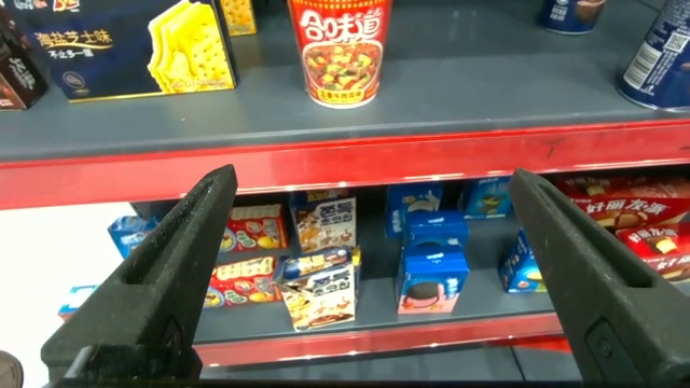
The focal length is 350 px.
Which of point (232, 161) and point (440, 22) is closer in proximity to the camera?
point (232, 161)

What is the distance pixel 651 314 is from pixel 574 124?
29.4 cm

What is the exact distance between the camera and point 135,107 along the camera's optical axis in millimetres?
332

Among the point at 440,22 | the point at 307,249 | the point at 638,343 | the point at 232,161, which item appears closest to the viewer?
the point at 638,343

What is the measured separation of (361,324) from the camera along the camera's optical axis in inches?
24.02

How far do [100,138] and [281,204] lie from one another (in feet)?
1.20

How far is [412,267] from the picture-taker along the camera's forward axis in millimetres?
540

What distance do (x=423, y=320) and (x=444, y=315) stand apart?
0.04 meters

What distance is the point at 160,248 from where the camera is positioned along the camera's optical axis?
8.9 cm

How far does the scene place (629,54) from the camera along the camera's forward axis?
405mm

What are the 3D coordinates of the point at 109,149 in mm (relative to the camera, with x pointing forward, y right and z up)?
(294, -197, 43)

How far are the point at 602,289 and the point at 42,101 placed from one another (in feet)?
1.48

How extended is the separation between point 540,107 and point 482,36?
0.16m

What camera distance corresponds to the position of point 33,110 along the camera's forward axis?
330 millimetres

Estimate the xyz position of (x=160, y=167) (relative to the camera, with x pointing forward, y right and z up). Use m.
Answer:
(0.295, -0.155, 0.028)

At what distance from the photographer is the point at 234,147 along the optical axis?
0.30 meters

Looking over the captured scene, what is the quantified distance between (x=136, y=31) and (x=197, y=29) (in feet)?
0.17

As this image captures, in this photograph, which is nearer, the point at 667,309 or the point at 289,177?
the point at 667,309

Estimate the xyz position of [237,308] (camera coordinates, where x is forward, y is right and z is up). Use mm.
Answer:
(627, -193, -187)

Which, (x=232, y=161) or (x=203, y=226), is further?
(x=232, y=161)

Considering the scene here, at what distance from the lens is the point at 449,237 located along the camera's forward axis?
0.59m

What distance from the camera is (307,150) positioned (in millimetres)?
295

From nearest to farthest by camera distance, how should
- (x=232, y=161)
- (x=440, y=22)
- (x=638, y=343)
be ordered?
(x=638, y=343) → (x=232, y=161) → (x=440, y=22)
